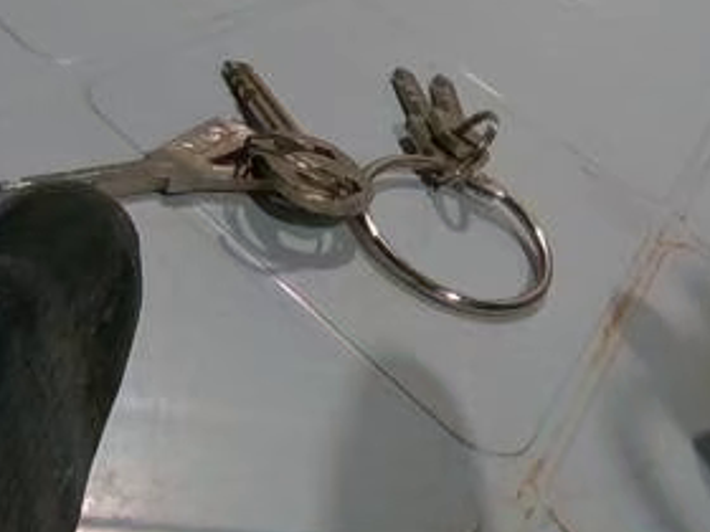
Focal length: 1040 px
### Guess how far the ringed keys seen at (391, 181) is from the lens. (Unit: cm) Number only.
20.3

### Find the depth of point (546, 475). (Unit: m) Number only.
0.155

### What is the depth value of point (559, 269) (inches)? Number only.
7.9

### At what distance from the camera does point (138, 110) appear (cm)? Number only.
18.9

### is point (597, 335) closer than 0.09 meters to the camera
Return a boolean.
False

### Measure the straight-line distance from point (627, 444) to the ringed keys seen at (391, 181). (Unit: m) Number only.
0.068

